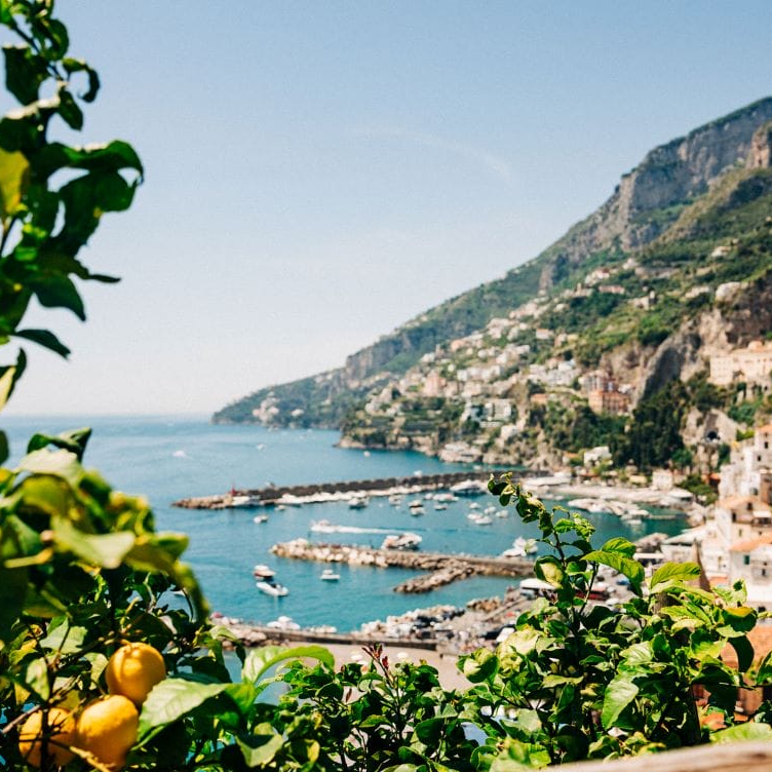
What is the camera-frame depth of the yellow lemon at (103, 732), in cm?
69.1
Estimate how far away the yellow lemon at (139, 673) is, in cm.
74.0
